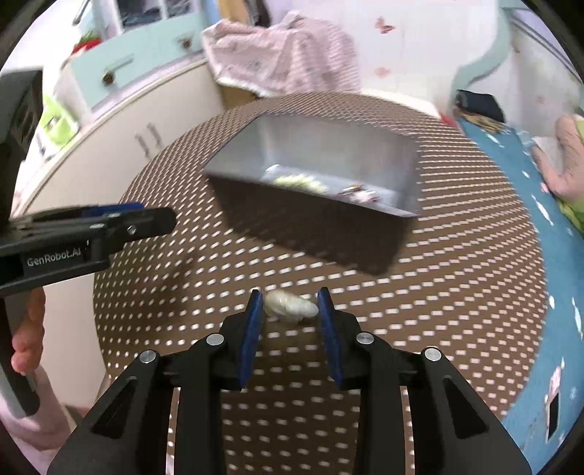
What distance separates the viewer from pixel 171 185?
0.258 meters

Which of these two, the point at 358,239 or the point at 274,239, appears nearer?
the point at 358,239

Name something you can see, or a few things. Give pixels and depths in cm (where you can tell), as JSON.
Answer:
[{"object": "pale cream bead bracelet", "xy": [292, 305]}, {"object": "box", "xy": [314, 219], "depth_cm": 13.7}]

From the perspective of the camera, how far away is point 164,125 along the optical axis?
0.734 metres

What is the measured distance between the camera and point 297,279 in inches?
6.58

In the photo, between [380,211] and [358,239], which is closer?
[380,211]

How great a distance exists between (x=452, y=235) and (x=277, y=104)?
36.0 cm

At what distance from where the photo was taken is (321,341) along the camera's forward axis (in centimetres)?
13.9

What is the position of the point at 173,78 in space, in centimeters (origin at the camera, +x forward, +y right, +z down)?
(66.2, -47.7, -68.3)

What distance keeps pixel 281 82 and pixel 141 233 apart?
90.9cm

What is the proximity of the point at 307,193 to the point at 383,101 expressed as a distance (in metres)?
0.370

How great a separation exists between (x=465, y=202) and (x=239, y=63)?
1.026 meters

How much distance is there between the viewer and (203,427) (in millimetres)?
39

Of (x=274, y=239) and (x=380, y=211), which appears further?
(x=274, y=239)

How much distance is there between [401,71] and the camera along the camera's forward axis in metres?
1.029

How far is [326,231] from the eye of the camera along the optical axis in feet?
0.463

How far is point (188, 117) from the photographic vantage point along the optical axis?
0.830 meters

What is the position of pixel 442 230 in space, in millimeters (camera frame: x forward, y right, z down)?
(174, 144, -12)
